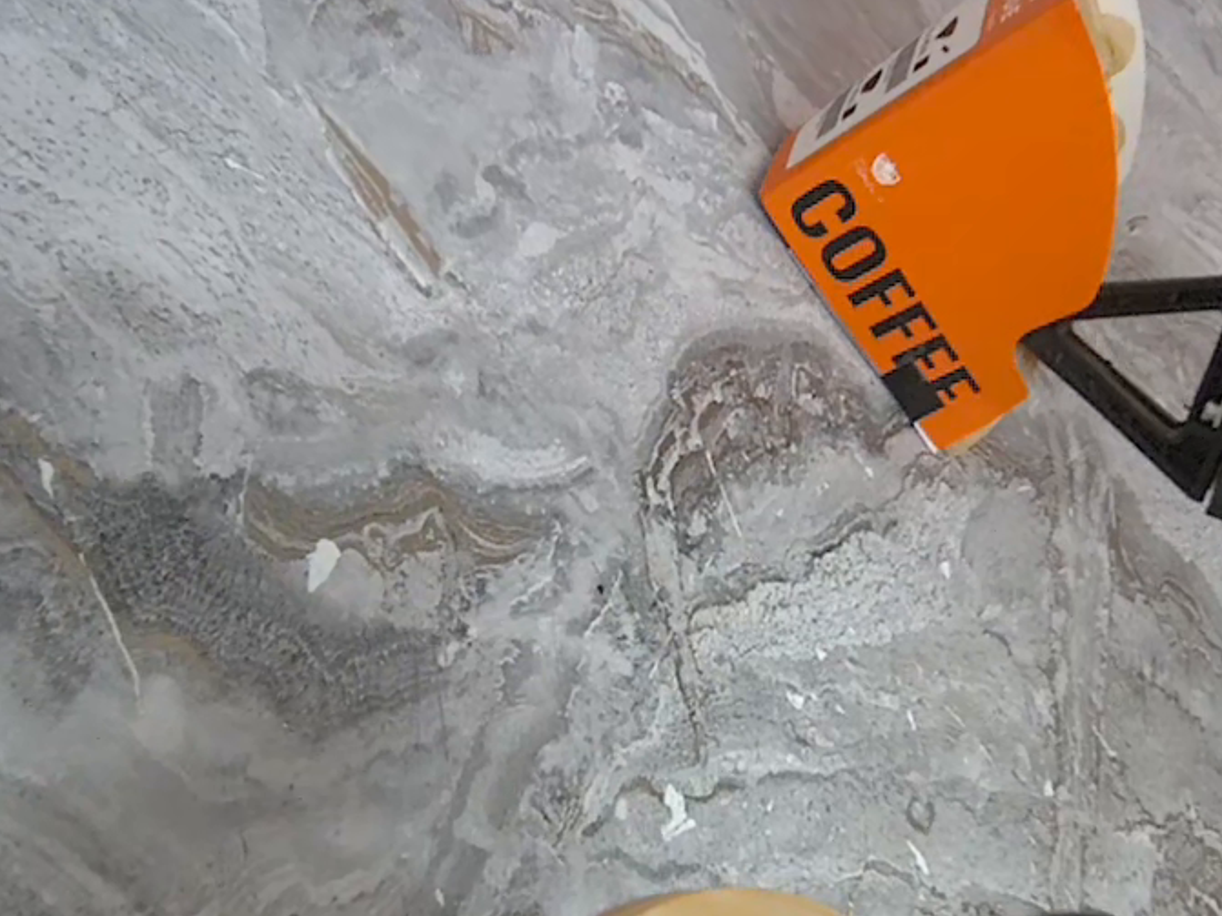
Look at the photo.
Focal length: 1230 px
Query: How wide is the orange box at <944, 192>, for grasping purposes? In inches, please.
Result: 4.4
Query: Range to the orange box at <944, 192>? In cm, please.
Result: 38.2
